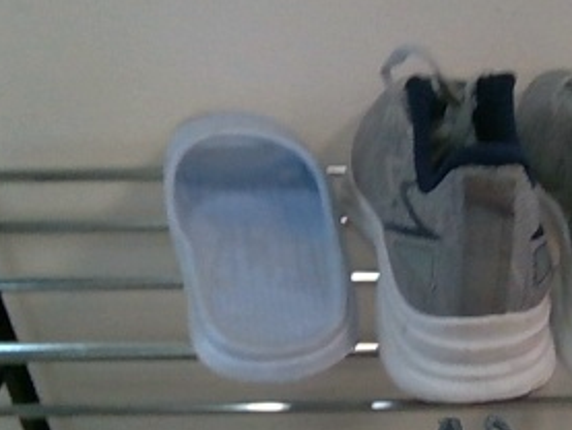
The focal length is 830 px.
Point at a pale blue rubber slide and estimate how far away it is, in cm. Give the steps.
Position in the image: (252, 218)
Edges: (177, 261), (337, 229)
Size in pixels = sqrt((337 - 177)^2 + (261 - 229)^2) = 163 px
Actual size: about 8.5 cm
Depth = focal length * actual size / size in pixels = 830 * 8.5 / 163 = 43.3 cm
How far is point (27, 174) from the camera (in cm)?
53.6
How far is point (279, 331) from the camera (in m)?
0.377
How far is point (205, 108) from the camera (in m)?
0.539
